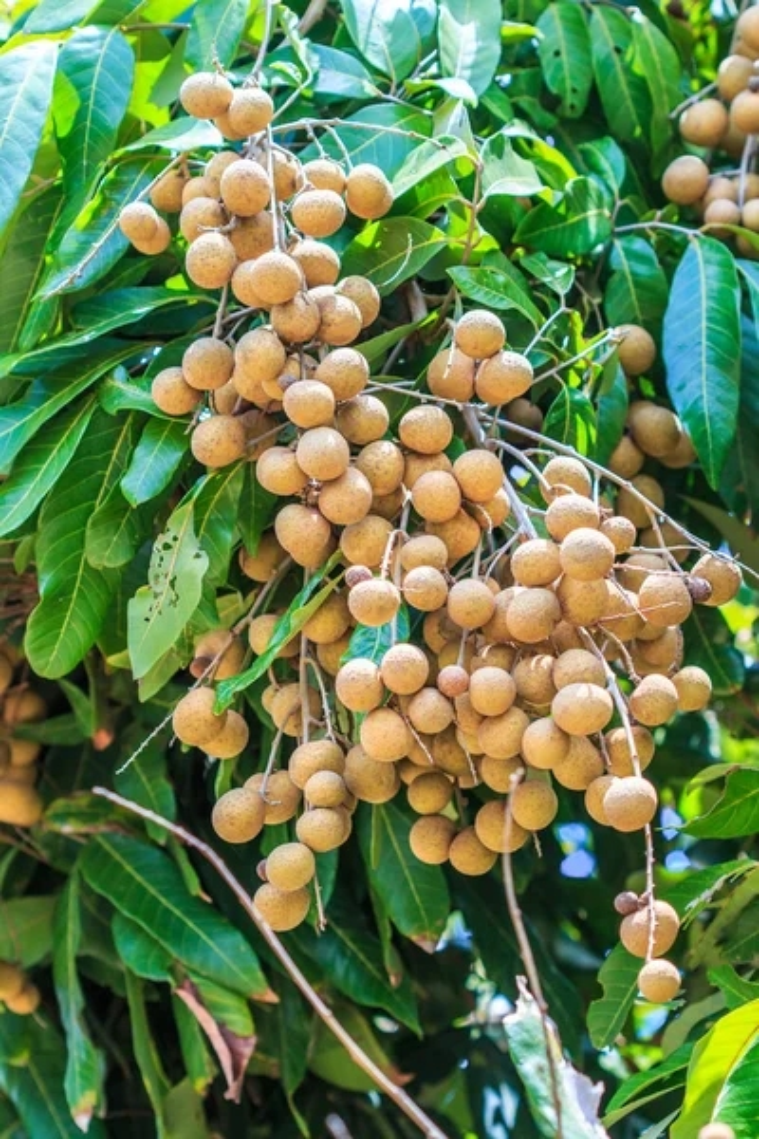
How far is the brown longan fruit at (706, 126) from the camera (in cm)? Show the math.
Endpoints: (679, 122), (728, 122)
Physical span ≈ 4.8 cm
Apparent span = 728 − 679 = 49 px
Focal length ≈ 1490 px
Distance from the camera = focal length × physical span ÷ apparent span = 1490 × 4.8 ÷ 49 = 146.0 cm
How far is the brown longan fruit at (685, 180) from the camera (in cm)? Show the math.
Endpoints: (685, 155), (685, 206)
Physical span ≈ 4.9 cm
Apparent span = 206 − 155 = 51 px
Distance from the camera = focal length × physical span ÷ apparent span = 1490 × 4.9 ÷ 51 = 143.2 cm
